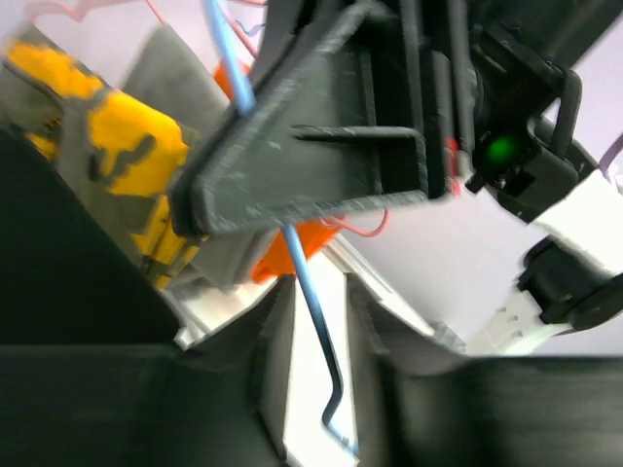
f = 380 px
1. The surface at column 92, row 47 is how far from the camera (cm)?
60.3 cm
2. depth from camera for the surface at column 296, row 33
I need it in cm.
11.7 cm
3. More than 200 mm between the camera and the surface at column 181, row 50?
yep
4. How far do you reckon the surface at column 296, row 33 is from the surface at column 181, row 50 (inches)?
15.3 in
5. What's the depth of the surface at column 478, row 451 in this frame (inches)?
1.2 in
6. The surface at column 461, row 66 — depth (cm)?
13.2 cm
